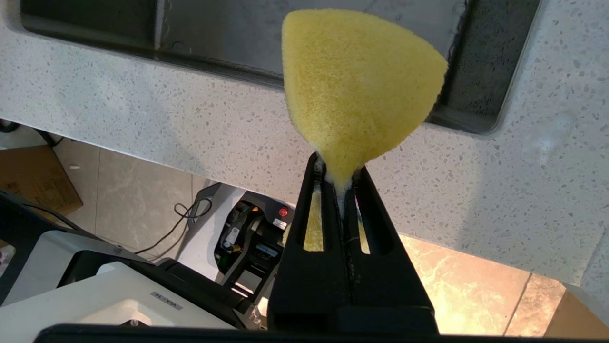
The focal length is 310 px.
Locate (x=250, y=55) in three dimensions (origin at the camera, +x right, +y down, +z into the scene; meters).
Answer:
(-0.091, -0.190, 0.495)

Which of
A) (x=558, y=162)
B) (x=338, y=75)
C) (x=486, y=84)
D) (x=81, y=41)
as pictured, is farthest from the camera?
(x=81, y=41)

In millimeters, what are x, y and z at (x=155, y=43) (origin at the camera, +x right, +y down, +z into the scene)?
(-261, -225, 529)

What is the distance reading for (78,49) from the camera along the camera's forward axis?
320mm

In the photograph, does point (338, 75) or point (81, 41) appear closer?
point (338, 75)

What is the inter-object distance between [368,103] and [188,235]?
3.566 feet

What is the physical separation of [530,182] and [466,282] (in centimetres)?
101.7

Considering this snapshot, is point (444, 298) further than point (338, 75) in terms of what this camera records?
Yes

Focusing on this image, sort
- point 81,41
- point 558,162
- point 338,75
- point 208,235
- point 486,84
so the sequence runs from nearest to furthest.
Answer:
1. point 338,75
2. point 558,162
3. point 486,84
4. point 81,41
5. point 208,235

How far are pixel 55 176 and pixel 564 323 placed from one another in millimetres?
2115

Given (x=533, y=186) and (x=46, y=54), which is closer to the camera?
(x=533, y=186)

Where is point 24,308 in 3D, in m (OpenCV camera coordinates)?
(-0.238, 0.114, 0.257)

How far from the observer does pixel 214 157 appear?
304 mm

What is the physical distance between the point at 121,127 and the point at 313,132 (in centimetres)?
29.1

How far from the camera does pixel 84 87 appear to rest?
1.066 ft

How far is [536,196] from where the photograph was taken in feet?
0.81

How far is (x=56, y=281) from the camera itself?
0.37m

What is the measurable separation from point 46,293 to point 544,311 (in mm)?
1371

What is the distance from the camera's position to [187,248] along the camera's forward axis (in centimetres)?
108.0

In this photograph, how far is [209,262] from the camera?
1067 millimetres

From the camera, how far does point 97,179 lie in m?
1.42

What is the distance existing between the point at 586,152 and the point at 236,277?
90.6 centimetres

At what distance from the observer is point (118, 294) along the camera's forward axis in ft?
1.07
